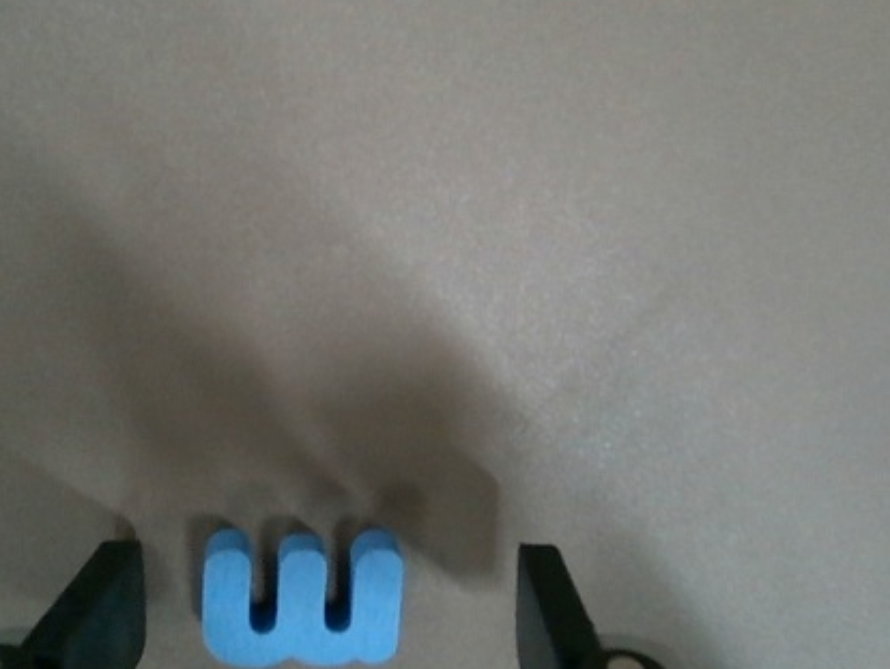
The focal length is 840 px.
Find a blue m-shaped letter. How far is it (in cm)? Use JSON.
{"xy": [295, 624], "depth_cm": 15.2}
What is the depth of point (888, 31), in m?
0.151
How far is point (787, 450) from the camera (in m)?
0.166
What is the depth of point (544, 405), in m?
0.156
